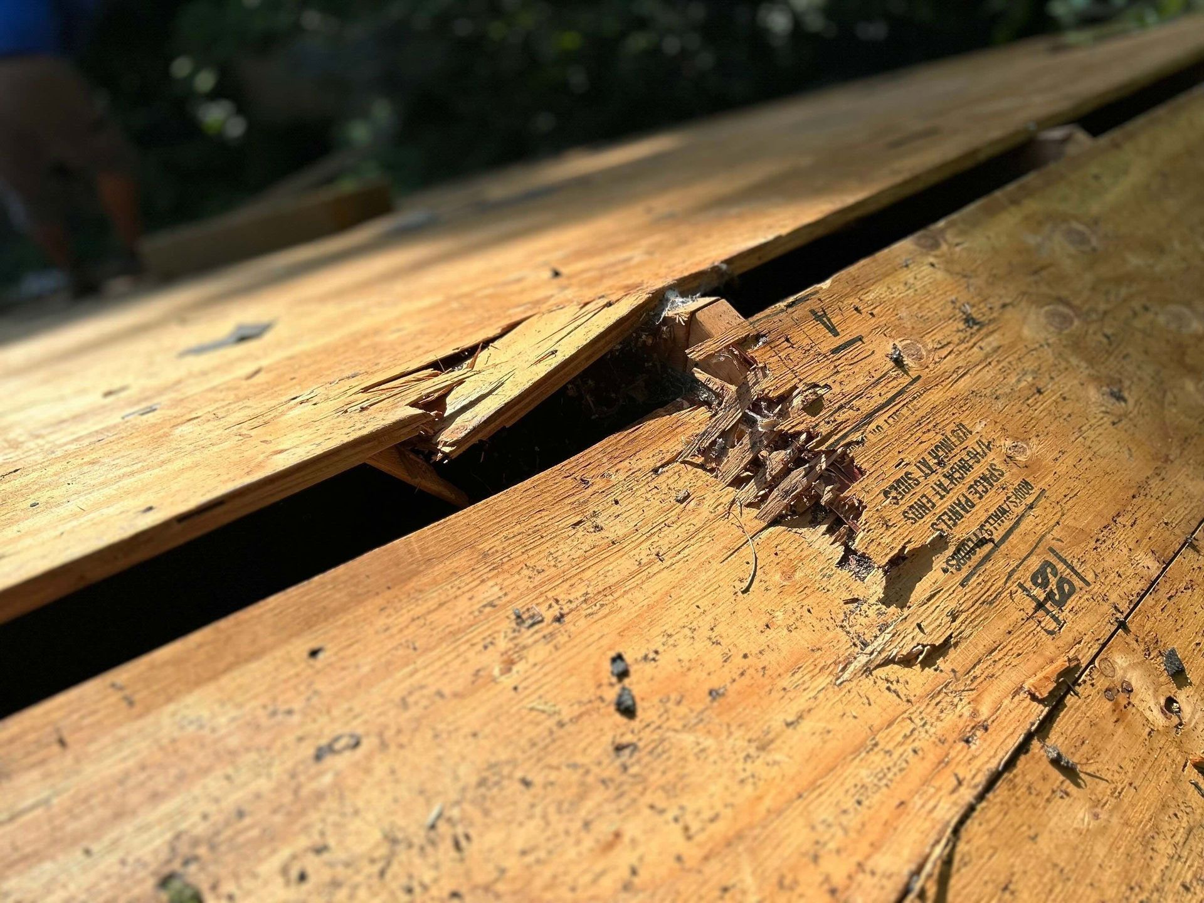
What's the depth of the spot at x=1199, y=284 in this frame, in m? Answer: 1.73 m
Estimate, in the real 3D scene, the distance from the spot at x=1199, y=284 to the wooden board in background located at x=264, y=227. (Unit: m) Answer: 2.56 m
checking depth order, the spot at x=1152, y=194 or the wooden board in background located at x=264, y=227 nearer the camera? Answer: the spot at x=1152, y=194
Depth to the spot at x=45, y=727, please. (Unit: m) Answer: 1.20 m
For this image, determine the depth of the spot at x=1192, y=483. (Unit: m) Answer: 1.50 m
